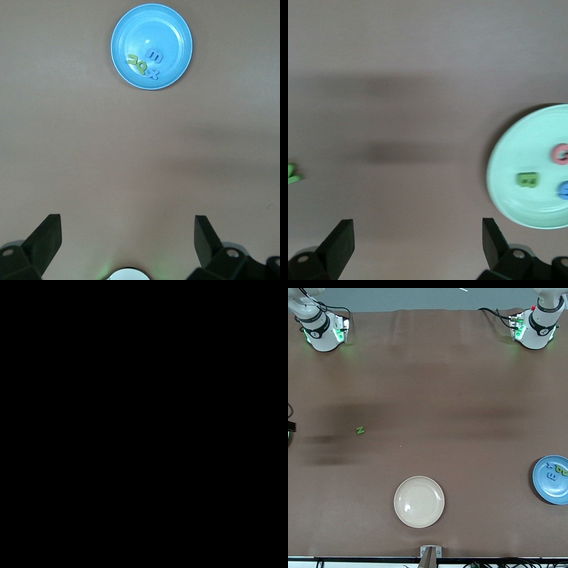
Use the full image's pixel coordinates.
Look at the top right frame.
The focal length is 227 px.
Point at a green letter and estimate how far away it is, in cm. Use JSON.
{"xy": [528, 179], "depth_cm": 34.3}
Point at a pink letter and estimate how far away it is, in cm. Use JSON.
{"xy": [563, 154], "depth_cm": 33.3}
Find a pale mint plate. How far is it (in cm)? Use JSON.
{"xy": [501, 192], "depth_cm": 34.7}
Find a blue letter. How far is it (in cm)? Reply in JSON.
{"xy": [567, 189], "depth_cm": 34.7}
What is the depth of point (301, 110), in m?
0.32
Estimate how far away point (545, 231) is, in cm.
38.4
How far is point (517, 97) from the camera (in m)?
0.31
